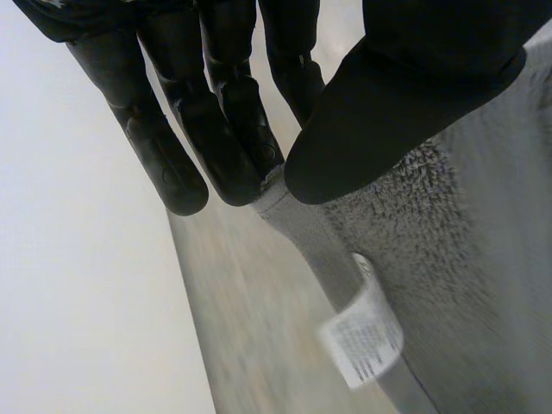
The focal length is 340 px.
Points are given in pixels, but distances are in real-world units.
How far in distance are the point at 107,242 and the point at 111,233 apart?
0.020 meters

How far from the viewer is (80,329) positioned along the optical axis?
1.477 ft

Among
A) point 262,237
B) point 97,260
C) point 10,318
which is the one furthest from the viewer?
point 262,237

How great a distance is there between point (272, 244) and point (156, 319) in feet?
0.731

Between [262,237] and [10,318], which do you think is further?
[262,237]

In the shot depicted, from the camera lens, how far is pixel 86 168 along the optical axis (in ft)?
1.871

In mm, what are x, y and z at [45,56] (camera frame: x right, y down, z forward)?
(-418, -277, 606)

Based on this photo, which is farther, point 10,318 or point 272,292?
point 272,292

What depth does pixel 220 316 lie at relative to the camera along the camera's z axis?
58.1 cm

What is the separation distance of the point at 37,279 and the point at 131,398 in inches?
7.98

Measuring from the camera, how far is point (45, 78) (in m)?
0.586

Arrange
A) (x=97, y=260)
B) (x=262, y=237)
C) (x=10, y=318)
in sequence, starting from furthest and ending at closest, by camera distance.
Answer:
(x=262, y=237) → (x=97, y=260) → (x=10, y=318)

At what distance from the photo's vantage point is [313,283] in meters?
0.553

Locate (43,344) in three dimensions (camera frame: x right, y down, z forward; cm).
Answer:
(-28.8, 16.7, 41.4)

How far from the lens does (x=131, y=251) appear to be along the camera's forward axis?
0.563 meters

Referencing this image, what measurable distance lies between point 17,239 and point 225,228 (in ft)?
1.006

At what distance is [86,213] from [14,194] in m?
0.097

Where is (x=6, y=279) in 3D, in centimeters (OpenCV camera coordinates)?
(-33.5, 8.6, 41.6)

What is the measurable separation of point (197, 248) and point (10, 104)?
370 mm

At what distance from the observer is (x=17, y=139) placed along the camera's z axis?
0.503 m

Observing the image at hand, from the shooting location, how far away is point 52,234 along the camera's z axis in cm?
48.1

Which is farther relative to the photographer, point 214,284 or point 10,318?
point 214,284

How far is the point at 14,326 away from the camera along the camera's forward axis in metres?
0.402
